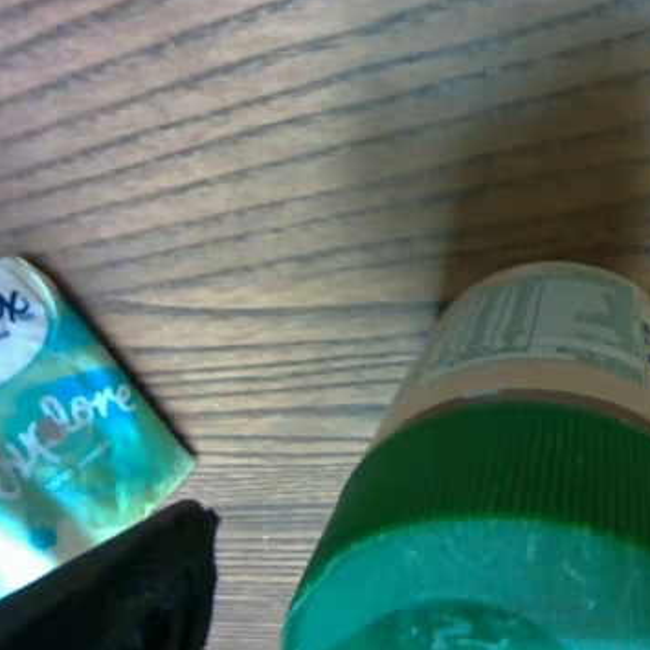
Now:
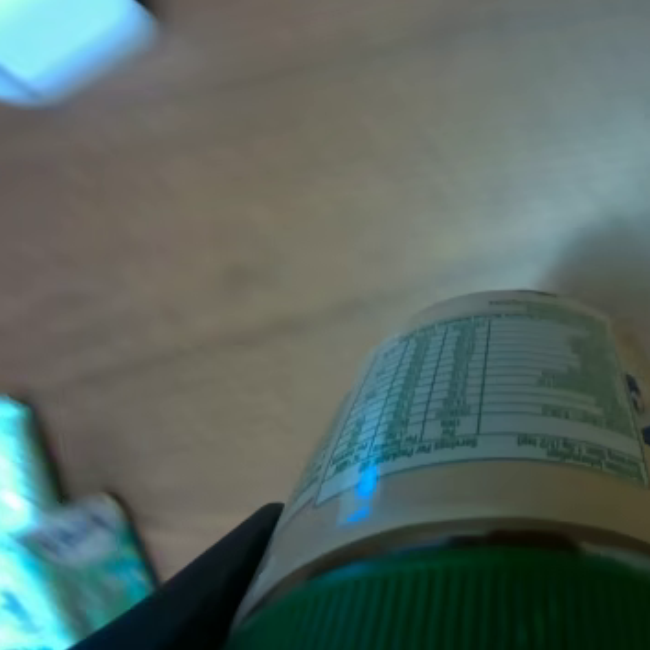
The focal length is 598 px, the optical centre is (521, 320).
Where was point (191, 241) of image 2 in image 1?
out of view
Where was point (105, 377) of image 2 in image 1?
out of view
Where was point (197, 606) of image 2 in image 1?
on the gripper
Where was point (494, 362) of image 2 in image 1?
moved
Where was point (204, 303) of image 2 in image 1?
out of view
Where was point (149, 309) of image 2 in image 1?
out of view
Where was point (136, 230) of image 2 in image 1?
out of view
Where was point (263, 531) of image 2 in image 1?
on the gripper
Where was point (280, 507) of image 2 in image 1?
on the gripper
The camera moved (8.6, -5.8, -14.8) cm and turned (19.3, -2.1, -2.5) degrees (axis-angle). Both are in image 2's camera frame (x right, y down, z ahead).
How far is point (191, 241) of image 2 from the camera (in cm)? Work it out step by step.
In image 1: out of view, so can't triangulate
Depth by eye ≈ 28.5 cm
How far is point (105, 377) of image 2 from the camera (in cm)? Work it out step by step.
In image 1: out of view, so can't triangulate
Depth by eye ≈ 30.1 cm
